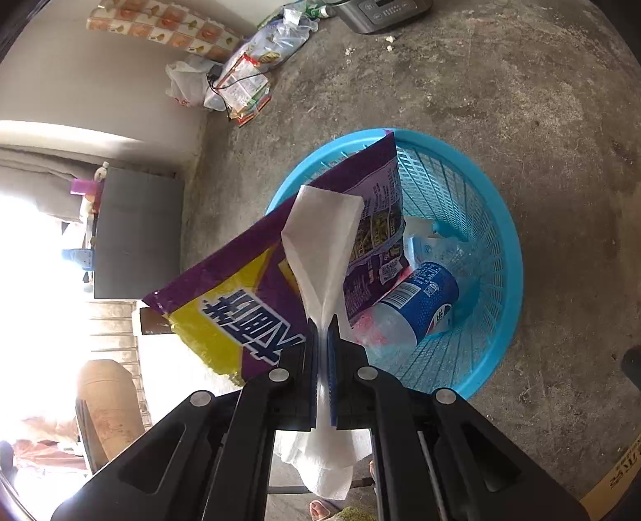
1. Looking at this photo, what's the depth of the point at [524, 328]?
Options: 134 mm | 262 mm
262 mm
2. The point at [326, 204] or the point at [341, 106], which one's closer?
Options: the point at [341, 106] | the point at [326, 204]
the point at [326, 204]
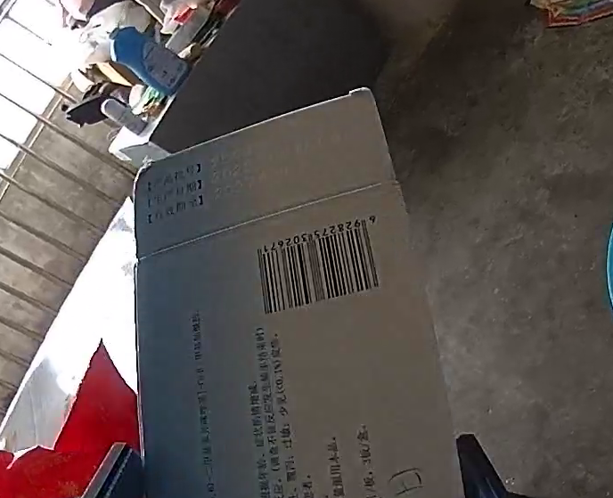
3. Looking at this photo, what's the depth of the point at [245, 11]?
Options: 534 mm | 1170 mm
1170 mm
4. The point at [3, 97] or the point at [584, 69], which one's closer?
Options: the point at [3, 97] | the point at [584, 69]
the point at [584, 69]
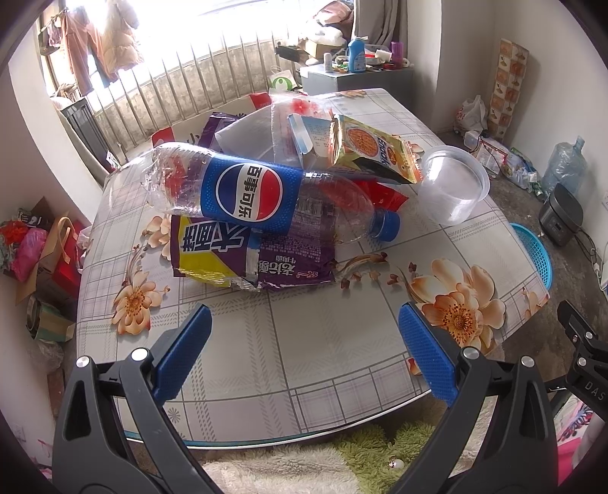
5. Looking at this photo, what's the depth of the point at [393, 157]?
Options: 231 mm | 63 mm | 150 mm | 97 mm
231 mm
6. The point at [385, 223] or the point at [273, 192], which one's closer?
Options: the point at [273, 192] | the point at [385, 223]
the point at [273, 192]
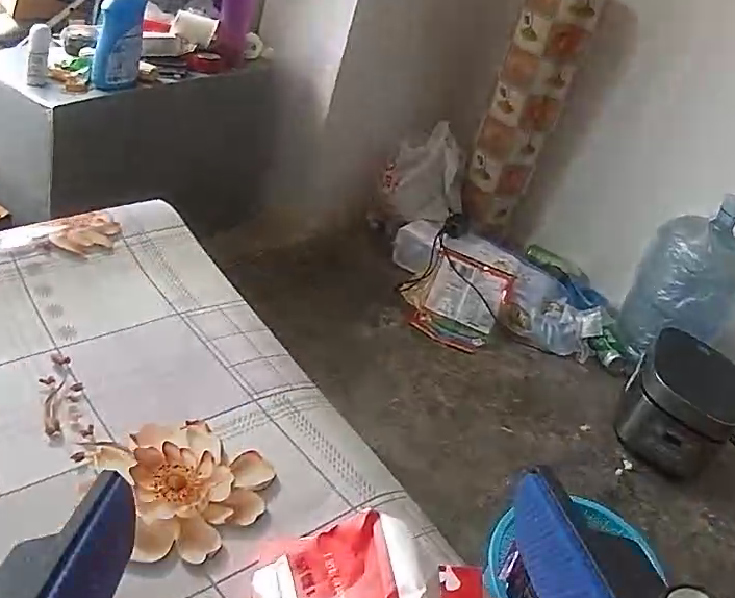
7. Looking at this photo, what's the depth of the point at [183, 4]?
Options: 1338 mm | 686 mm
1338 mm
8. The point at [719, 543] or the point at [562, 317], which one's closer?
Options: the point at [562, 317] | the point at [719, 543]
the point at [719, 543]
